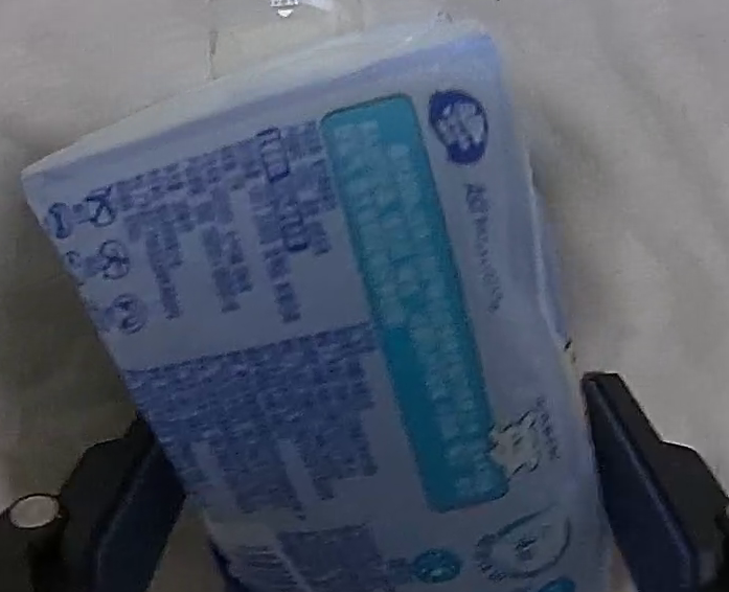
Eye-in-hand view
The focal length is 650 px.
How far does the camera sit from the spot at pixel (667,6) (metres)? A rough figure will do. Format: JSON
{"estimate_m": 0.08}

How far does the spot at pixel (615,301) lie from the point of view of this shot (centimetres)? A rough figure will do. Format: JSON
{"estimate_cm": 9}

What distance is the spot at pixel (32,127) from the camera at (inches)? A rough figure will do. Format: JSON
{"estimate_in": 3}

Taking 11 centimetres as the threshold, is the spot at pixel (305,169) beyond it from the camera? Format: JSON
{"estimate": false}

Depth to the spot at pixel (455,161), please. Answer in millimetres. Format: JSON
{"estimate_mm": 61}

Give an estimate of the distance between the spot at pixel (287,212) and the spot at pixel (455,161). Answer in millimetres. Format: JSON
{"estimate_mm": 17}

